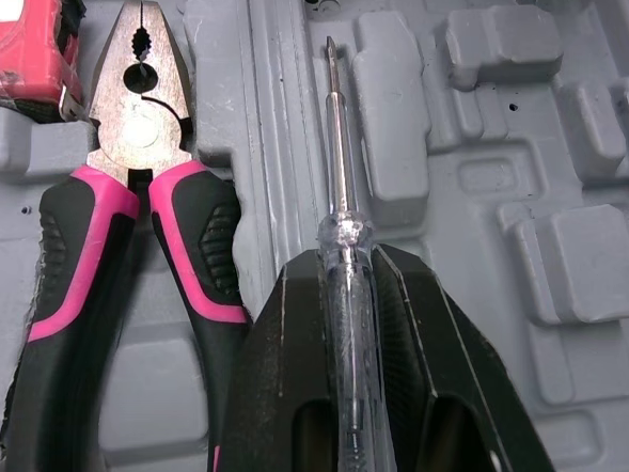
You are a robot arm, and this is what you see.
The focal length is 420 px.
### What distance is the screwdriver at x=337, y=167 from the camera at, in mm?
roughly 114 mm

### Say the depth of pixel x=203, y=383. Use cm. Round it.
roughly 11 cm

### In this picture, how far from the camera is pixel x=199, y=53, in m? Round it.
roughly 0.13 m

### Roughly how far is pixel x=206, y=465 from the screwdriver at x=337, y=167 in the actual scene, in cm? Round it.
roughly 8 cm

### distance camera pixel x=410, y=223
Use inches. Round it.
roughly 5 in

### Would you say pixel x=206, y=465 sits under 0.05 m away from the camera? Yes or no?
no

